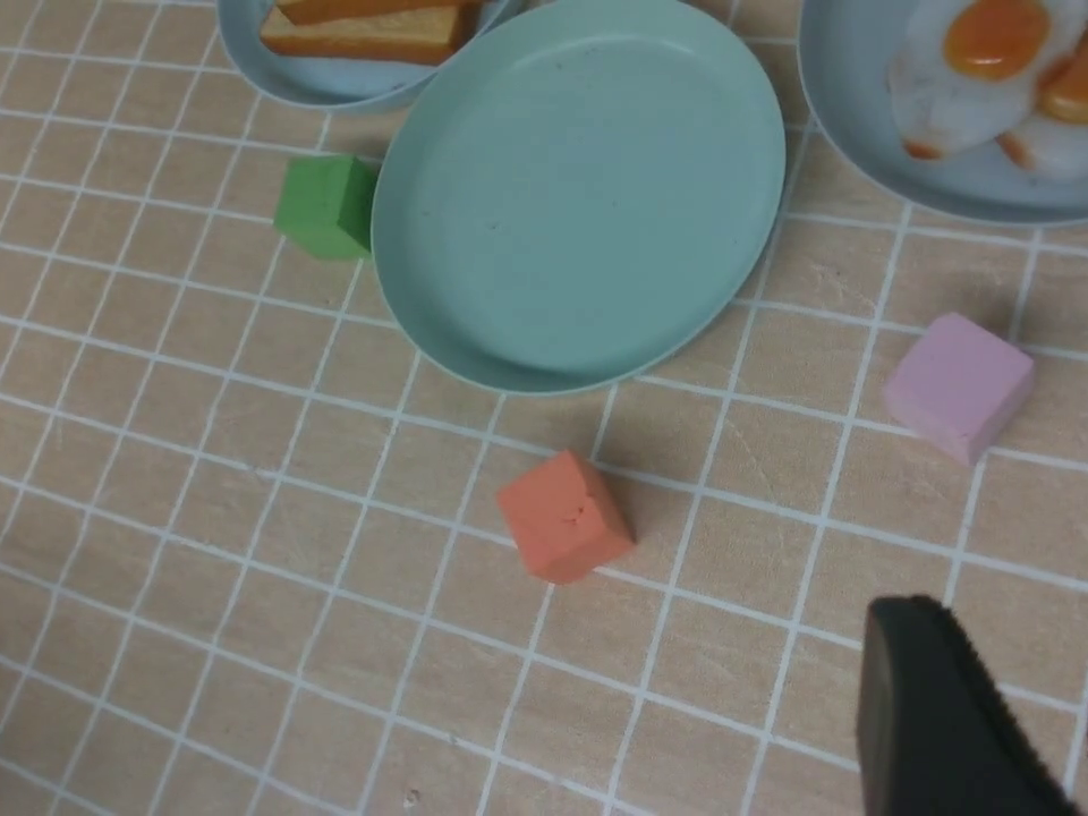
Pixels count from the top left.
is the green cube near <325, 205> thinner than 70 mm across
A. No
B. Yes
B
